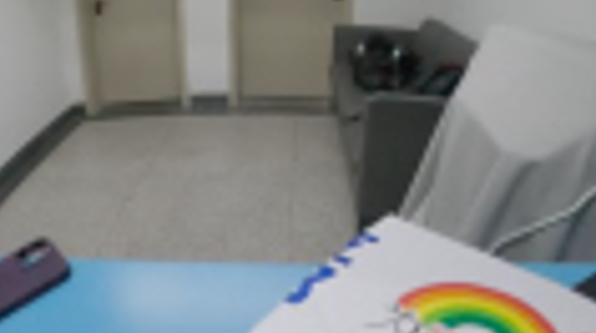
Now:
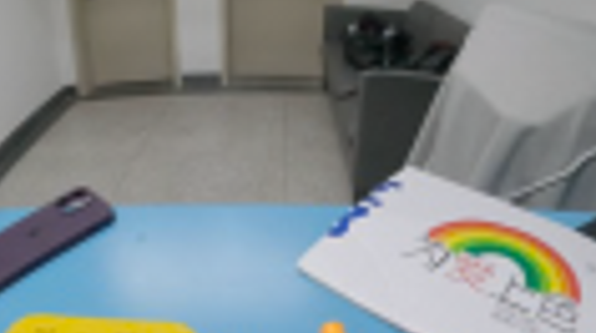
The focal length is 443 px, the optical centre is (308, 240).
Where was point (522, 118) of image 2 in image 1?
[524, 153]
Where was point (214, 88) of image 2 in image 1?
[223, 108]
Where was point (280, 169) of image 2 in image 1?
[285, 193]
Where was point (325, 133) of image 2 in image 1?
[333, 156]
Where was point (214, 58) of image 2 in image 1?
[223, 78]
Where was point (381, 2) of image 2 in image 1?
[391, 21]
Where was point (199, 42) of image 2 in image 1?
[208, 62]
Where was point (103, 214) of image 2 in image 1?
[60, 269]
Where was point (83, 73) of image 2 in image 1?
[92, 92]
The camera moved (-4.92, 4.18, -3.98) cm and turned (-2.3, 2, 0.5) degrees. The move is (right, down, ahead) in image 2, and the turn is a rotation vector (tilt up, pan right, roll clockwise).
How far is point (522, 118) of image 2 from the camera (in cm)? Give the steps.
In image 1: (524, 153)
Lens distortion: too large to triangulate
Estimated depth ≈ 67.9 cm
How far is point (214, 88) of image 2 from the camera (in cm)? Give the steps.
In image 1: (223, 108)
Lens distortion: too large to triangulate
Estimated depth ≈ 326.0 cm
